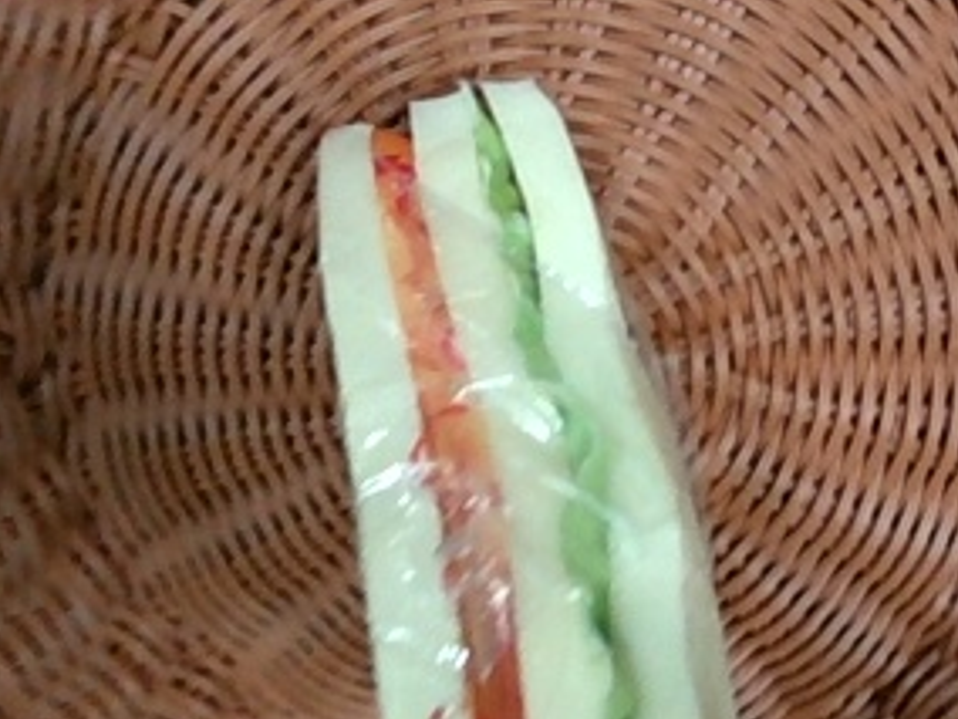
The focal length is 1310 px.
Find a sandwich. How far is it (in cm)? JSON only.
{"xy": [538, 572], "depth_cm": 19.2}
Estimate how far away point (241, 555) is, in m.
0.29
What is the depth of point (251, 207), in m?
0.27
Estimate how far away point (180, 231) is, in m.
0.28
